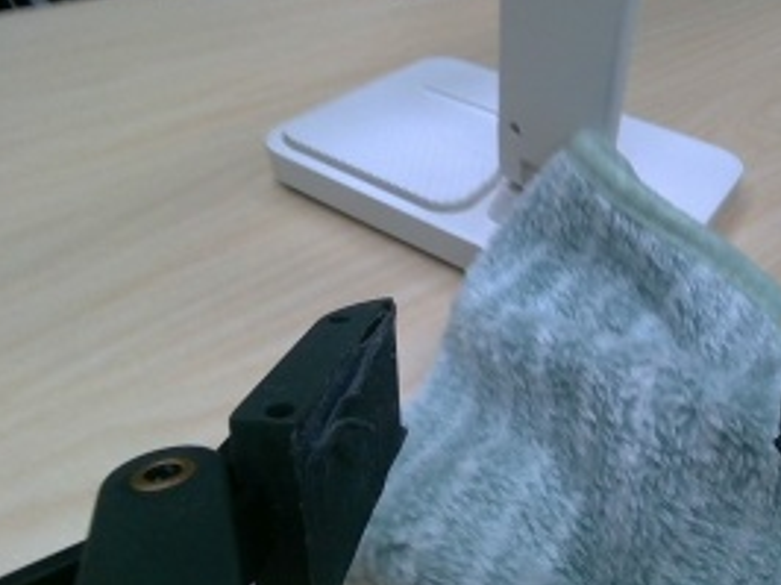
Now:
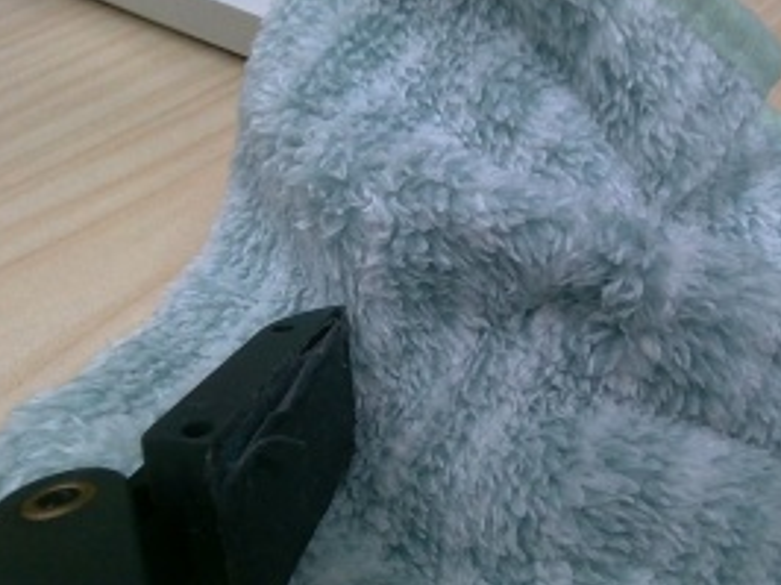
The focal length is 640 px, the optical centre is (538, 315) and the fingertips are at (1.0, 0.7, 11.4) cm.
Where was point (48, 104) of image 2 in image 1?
[294, 275]
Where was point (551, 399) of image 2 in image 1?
[657, 476]
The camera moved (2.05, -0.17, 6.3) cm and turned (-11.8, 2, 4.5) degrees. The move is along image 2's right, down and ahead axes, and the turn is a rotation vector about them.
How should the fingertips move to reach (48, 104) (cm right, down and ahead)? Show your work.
Match in image 1: (294, 275)
Lens distortion: small
Corrected for the turn = (294, 275) rotated by (11.8, -2, -4.5) degrees = (252, 159)
Disparity in x = 252 - 48 = 204 px
Pixels from centre = 252 - 538 = -286 px
Depth = (focal length * move right - pixels from centre * move ahead) / disparity = (640 * 2.05 - (-286) * 6.3) / 204 = (1312 - (-1801.8)) / 204 = 3113.8 / 204 = 15.3 cm
Right of the camera: about -11.9 cm
Down from the camera: about -5.1 cm
From the fingertips = (right, down, depth) - fingertips = (-11.9, -5.1, 15.3) - (1.0, 0.7, 11.4) = (-12.9, -5.8, 3.9) cm
Between the fingers? no
